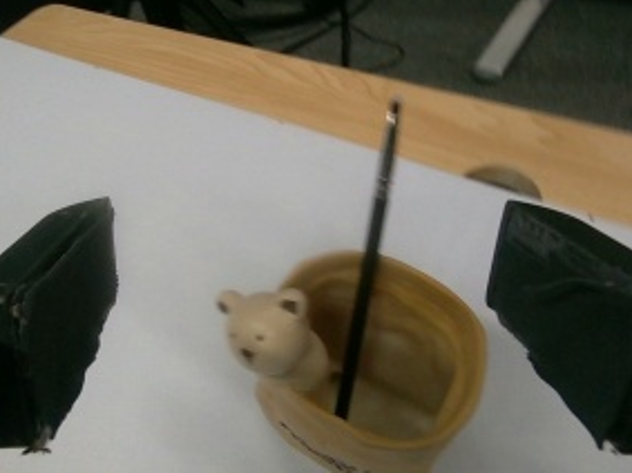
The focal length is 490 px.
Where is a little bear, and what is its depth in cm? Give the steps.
Position in the image: (275, 344)
Edge pixels: (261, 292), (288, 384)
Size in the image = √((288 - 261)² + (384 - 292)²) = 96 px
Actual size ≈ 3.1 cm
Distance from the camera = focal length × actual size / size in the image = 490 × 3.1 / 96 = 15.8 cm
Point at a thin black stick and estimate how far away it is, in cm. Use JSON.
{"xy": [371, 257], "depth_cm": 18.6}
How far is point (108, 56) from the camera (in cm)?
49.2
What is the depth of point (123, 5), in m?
1.434
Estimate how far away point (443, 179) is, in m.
0.301
